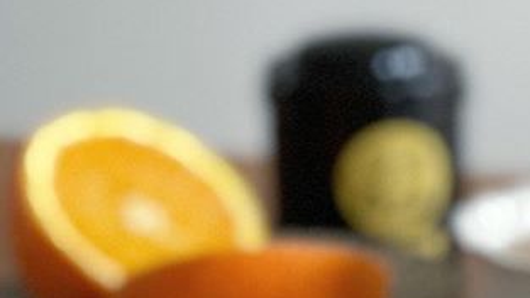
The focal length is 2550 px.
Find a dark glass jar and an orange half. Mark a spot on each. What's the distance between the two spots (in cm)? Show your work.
Dark glass jar: pixel (368, 139), depth: about 78.3 cm
Orange half: pixel (121, 210), depth: about 74.1 cm
Gap across the image: about 7.4 cm
Depth gap = 78.3 - 74.1 = 4.2 cm
Straight-line distance = sqrt(gap across the image^2 + depth gap^2) = sqrt(7.4^2 + 4.2^2) = 8.5 cm
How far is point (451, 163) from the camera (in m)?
0.808
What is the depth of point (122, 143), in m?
0.751
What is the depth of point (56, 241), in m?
0.713
